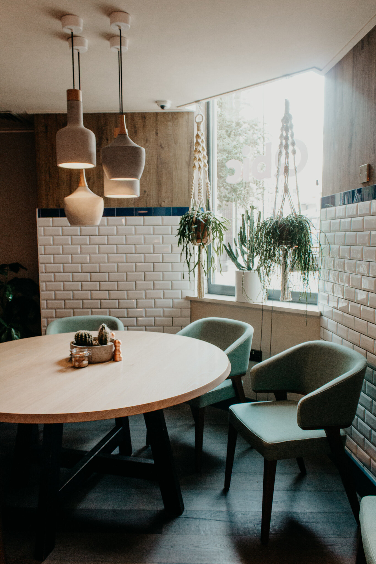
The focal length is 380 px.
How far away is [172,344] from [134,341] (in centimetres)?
25

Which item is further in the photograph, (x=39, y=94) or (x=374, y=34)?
(x=39, y=94)

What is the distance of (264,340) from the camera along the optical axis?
3.06m

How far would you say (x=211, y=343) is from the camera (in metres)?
2.58

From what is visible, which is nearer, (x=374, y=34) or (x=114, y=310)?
(x=374, y=34)

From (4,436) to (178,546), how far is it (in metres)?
1.65

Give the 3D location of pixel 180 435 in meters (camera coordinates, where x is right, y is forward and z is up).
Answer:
(-0.06, 2.76, -1.10)

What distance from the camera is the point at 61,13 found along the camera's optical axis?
192 centimetres

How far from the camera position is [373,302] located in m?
1.99

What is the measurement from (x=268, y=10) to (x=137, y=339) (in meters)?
1.91

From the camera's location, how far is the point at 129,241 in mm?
3465

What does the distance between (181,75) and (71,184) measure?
141 centimetres

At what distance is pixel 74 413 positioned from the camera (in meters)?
1.36

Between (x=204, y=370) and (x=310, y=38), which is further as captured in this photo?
(x=310, y=38)

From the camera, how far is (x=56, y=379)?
169 cm

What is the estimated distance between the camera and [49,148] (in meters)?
3.44

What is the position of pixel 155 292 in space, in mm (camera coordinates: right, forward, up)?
(-294, 3480, -93)

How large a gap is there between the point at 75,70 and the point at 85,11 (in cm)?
68

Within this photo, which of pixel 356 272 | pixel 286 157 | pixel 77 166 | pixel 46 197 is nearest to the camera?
pixel 77 166

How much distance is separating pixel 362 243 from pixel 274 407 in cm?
101

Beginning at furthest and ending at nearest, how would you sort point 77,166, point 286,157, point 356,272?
1. point 286,157
2. point 356,272
3. point 77,166

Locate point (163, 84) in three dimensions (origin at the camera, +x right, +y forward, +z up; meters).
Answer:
(-0.18, 2.79, 1.43)

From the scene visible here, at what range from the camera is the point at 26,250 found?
154 inches
